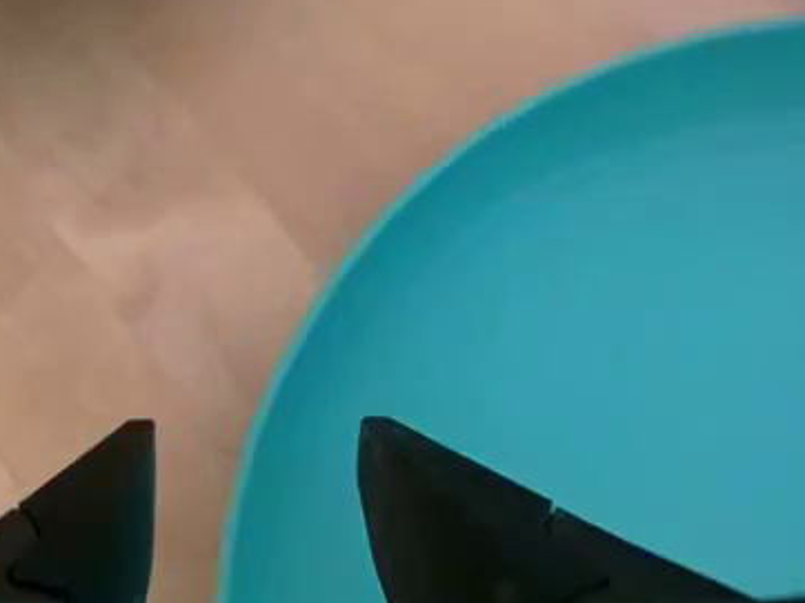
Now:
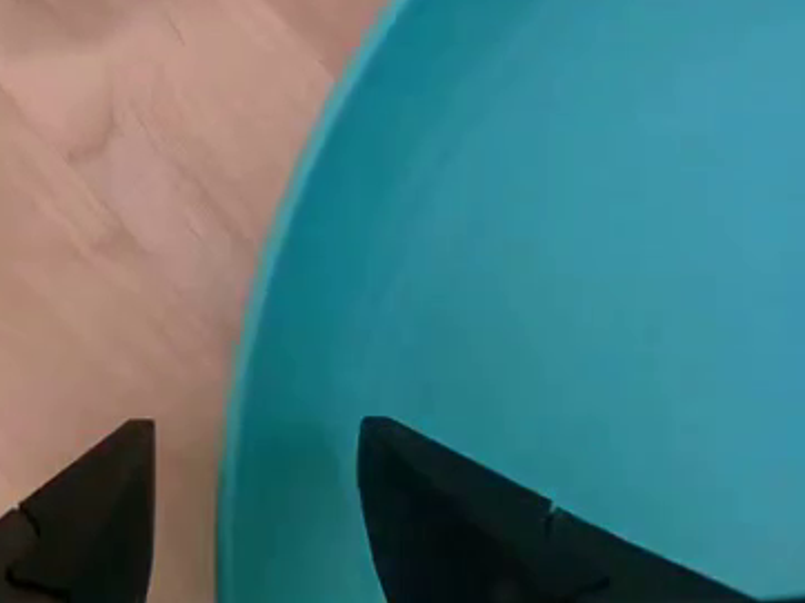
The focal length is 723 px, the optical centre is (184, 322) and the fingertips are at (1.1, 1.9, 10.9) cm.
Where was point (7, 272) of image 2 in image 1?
[70, 394]
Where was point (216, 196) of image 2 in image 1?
[227, 354]
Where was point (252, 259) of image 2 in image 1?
[254, 398]
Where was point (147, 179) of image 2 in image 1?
[178, 336]
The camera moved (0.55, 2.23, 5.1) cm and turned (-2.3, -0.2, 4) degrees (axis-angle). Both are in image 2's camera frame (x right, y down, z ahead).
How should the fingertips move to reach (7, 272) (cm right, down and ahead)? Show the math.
In image 1: (70, 394)
Lens distortion: small
With the camera's turn undone = (70, 394) rotated by (2.3, 0.2, -4) degrees = (77, 372)
Disparity in y = 372 − 272 = 100 px
Pixels from centre = 372 − 322 = 50 px
Depth = (focal length × move down − pixels from centre × move ahead) / disparity = (723 × 2.23 − 50 × 5.1) / 100 = (1612.29 − 255) / 100 = 1357.29 / 100 = 13.6 cm
Right of the camera = (x − centre x) × depth / focal length = (7 − 184) × 13.6 / 723 = -3.3 cm
Down from the camera = (y − centre y) × depth / focal length = (272 − 322) × 13.6 / 723 = -0.9 cm
Offset = (right, down, depth) − fingertips = (-3.3, -0.9, 13.6) − (1.1, 1.9, 10.9) = (-4.4, -2.8, 2.7) cm
Would the fingertips close on that exact spot? no
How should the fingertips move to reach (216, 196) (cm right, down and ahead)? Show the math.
In image 1: (227, 354)
Lens distortion: small
With the camera's turn undone = (227, 354) rotated by (2.3, 0.2, -4) degrees = (231, 322)
Disparity in y = 322 − 196 = 126 px
Pixels from centre = 322 − 322 = 0 px
Depth = (focal length × move down − pixels from centre × move ahead) / disparity = (723 × 2.23 − 0 × 5.1) / 126 = (1612.29 − 0) / 126 = 1612.29 / 126 = 12.8 cm
Right of the camera = (x − centre x) × depth / focal length = (216 − 184) × 12.8 / 723 = 0.6 cm
Down from the camera = (y − centre y) × depth / focal length = (196 − 322) × 12.8 / 723 = -2.2 cm
Offset = (right, down, depth) − fingertips = (0.6, -2.2, 12.8) − (1.1, 1.9, 10.9) = (-0.5, -4.1, 1.9) cm
Would the fingertips close on that exact spot? no
